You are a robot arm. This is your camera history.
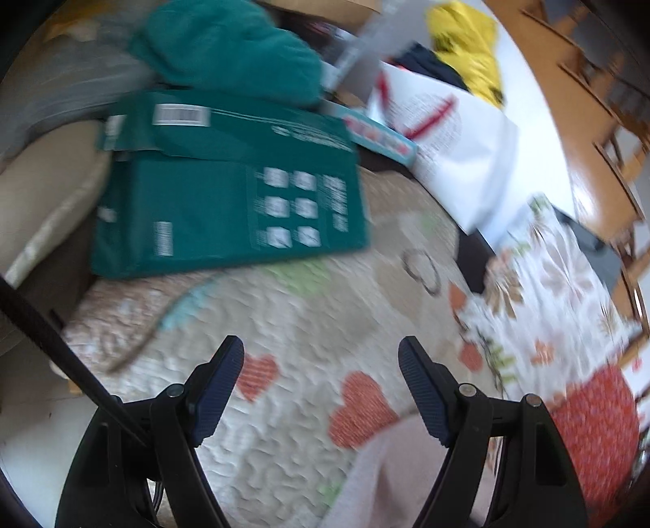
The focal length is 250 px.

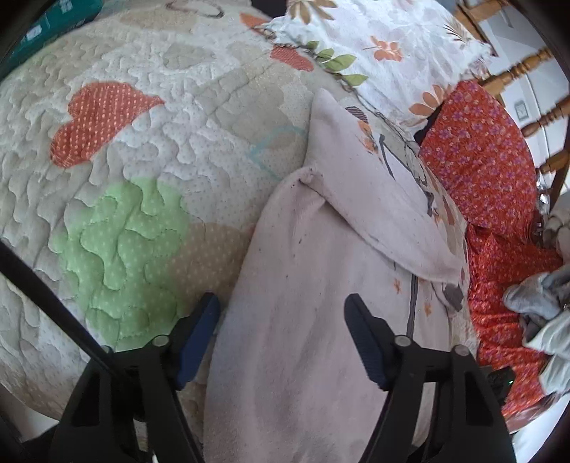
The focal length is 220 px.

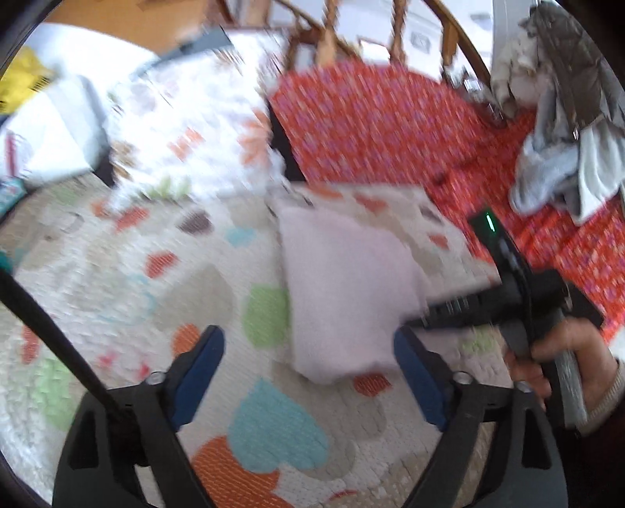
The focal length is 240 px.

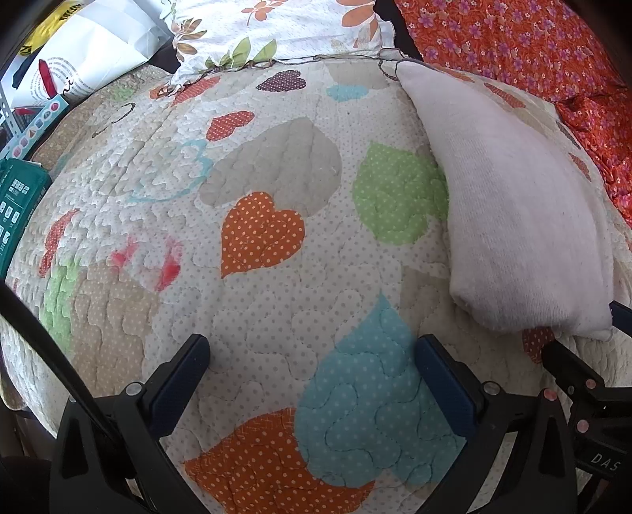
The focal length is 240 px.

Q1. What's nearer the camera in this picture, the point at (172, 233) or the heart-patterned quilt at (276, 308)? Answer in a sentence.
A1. The heart-patterned quilt at (276, 308) is in front.

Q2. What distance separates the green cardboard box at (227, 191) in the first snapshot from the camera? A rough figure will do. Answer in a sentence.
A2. Its depth is about 227mm.

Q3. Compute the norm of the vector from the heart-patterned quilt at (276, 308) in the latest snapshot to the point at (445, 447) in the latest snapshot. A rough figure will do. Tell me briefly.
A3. Close to 112mm.

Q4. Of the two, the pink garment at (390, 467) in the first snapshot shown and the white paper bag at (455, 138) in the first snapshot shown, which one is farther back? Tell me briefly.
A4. Looks like the white paper bag.

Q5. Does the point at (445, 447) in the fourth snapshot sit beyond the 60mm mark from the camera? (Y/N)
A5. Y

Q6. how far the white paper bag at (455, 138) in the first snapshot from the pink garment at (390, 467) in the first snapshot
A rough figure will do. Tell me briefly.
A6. Looks like 594mm.

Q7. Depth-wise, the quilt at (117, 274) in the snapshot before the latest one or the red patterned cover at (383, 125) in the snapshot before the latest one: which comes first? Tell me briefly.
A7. Closer: the quilt

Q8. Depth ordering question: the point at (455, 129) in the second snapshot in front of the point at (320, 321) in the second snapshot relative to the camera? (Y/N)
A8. N

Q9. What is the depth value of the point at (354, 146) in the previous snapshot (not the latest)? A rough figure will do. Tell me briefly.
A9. Roughly 601mm.

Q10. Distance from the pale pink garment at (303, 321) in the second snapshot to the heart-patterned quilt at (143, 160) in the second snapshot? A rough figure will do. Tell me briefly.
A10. Looks like 154mm.

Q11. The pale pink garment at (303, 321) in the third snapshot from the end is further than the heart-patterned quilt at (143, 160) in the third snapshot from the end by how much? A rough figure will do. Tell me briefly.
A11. Close to 35mm.

